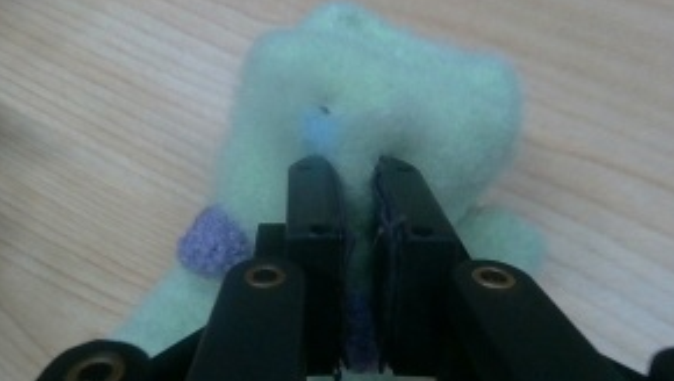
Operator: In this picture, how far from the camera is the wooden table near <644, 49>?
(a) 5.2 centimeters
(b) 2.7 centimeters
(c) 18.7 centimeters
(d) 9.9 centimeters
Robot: c
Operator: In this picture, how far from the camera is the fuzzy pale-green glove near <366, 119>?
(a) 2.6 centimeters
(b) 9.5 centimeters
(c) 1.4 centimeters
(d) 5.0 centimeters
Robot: b
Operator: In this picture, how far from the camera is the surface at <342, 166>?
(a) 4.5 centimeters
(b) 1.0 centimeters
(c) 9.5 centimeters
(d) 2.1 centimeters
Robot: c
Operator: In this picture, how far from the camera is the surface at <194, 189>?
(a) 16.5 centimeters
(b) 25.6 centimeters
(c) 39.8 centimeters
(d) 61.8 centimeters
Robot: a
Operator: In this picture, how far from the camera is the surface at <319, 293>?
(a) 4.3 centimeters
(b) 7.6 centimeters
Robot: b
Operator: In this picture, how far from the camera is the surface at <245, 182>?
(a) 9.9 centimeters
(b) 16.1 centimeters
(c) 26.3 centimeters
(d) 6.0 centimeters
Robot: a
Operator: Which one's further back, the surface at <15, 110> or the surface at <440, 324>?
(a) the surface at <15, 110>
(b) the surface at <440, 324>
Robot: a
